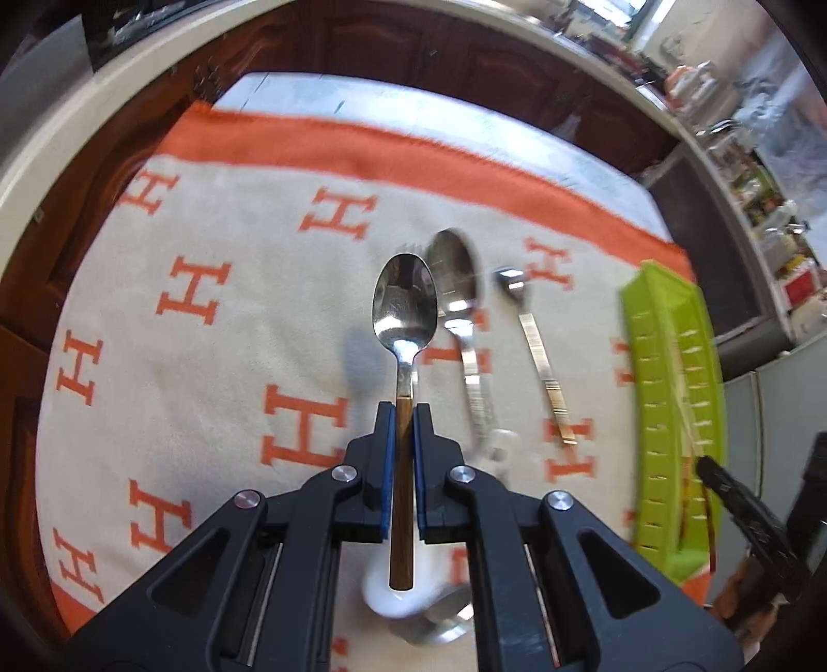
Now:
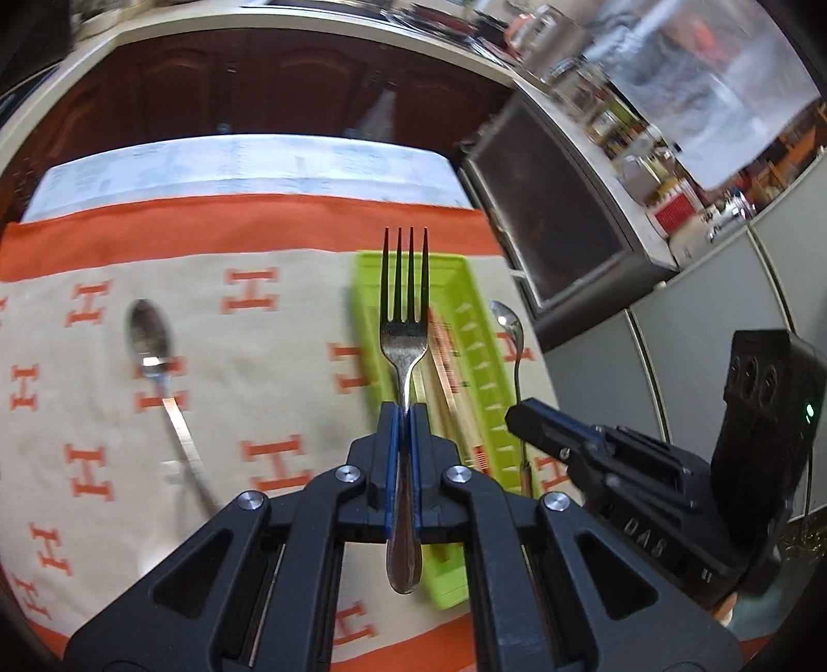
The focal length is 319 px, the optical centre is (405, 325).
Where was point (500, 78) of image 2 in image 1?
[667, 125]
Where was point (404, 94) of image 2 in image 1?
[585, 120]
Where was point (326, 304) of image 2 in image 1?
[606, 299]
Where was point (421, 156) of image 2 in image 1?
[635, 188]
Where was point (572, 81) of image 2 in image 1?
[725, 142]
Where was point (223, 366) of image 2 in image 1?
[529, 333]
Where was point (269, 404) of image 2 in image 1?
[569, 384]
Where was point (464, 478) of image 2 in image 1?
on the gripper
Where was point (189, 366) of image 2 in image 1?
[493, 323]
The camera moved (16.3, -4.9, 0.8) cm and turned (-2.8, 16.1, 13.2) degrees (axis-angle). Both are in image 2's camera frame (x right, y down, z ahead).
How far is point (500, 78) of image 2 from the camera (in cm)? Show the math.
In image 1: (667, 125)
Lens distortion: too large to triangulate
Depth by eye ≈ 65.0 cm
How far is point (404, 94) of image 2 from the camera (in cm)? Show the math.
In image 1: (585, 120)
Lens distortion: too large to triangulate
Depth by eye ≈ 67.3 cm
